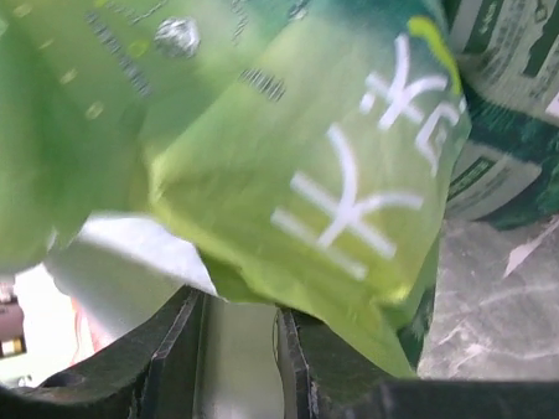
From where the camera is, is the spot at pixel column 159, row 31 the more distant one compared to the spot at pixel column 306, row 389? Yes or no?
yes

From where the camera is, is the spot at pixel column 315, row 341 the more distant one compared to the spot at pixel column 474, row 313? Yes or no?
no

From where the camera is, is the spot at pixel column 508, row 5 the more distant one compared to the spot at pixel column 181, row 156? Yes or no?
yes

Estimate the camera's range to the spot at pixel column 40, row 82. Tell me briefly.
The spot at pixel column 40, row 82 sits about 0.117 m away.

